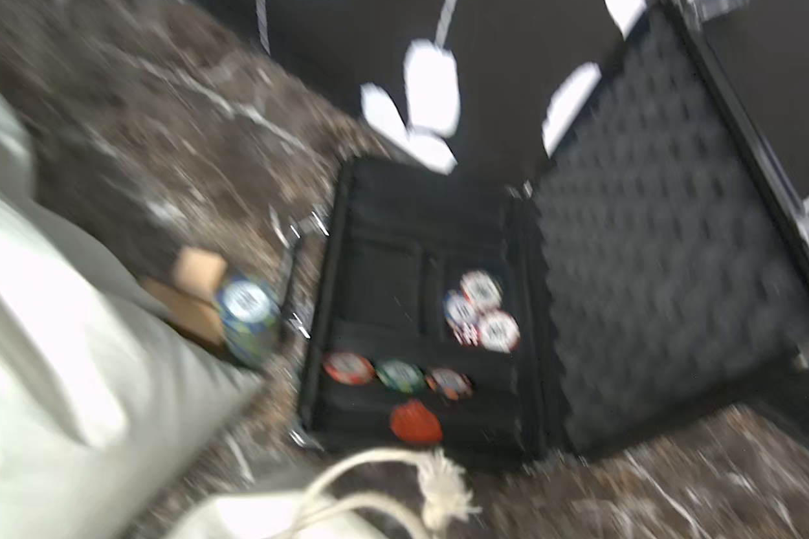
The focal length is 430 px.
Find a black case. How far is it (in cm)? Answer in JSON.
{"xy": [659, 261], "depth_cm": 29.9}
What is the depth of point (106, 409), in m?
0.23
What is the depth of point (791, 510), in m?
0.44
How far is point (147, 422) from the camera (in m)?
0.24
